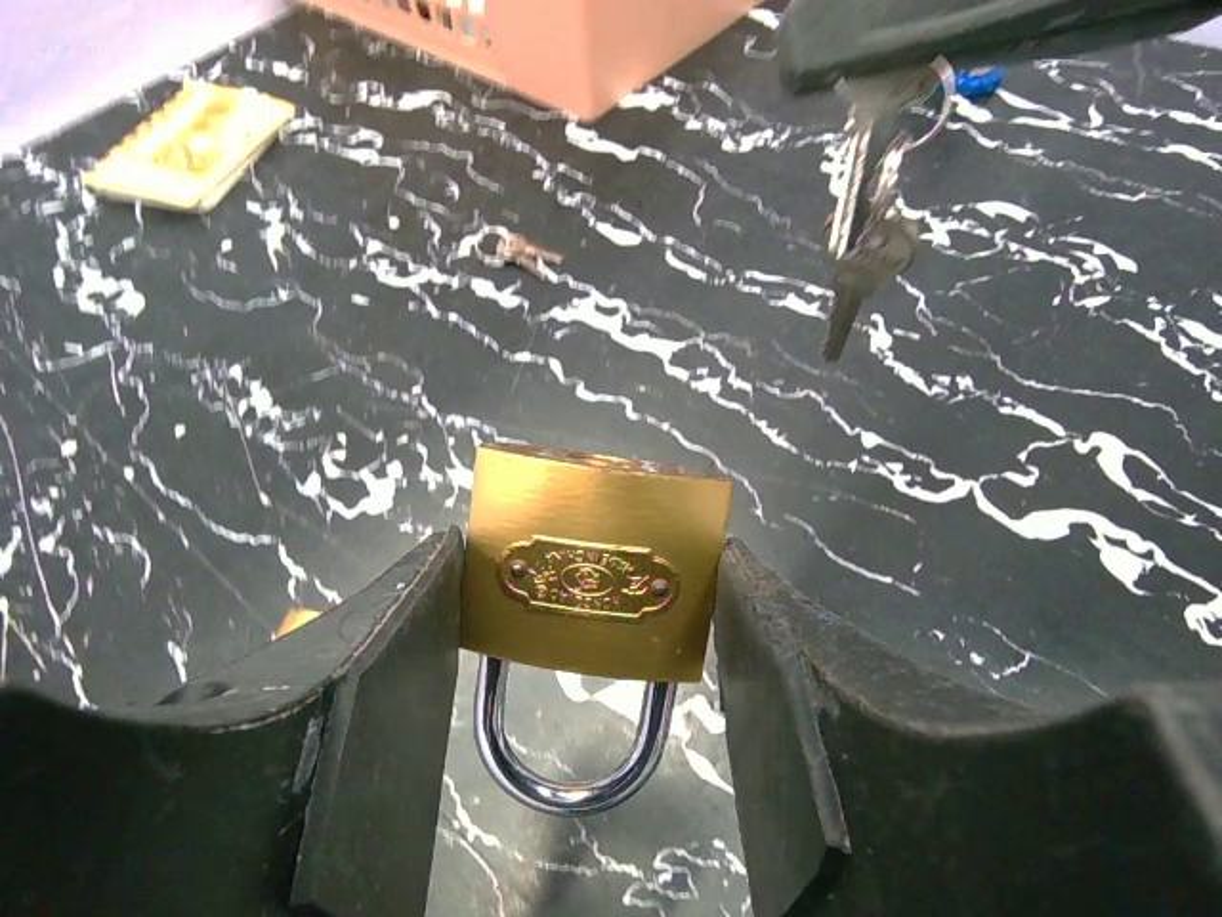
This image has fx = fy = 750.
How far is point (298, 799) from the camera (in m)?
0.068
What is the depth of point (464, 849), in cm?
22.5
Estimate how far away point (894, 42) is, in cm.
12.7
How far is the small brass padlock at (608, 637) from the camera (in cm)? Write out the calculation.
Physical size ≈ 4.5 cm
Opposite edges: (463, 619), (706, 650)
Apparent size = sqrt((706 - 463)^2 + (650 - 619)^2) = 245 px
Distance = focal length * physical size / apparent size = 750 * 4.5 / 245 = 13.8 cm
